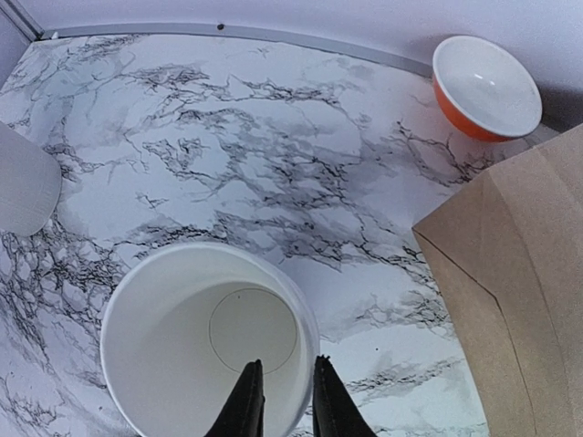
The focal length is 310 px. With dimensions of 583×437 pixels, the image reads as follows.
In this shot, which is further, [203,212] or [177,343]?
[203,212]

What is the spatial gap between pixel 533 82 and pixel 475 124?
0.11 meters

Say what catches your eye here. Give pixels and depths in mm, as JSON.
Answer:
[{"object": "orange bowl", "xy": [485, 88], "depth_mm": 262}]

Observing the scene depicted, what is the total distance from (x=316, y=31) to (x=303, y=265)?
26.9cm

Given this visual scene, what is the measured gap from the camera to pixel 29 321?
0.25m

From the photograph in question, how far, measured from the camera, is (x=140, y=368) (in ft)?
0.37

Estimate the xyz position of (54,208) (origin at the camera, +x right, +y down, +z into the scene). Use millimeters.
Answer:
(-265, -11, 283)

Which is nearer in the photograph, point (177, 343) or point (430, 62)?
point (177, 343)

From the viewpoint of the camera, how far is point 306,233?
0.856 feet

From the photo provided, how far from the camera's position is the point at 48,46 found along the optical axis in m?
0.37

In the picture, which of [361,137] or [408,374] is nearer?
[408,374]

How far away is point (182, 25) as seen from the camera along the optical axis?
357mm

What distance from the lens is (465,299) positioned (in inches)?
7.97

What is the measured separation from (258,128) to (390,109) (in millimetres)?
131

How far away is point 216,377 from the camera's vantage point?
6.04 inches

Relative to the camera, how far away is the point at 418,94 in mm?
292

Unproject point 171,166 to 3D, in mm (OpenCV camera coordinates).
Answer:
(-115, -50, 286)

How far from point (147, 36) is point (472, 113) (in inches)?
15.91
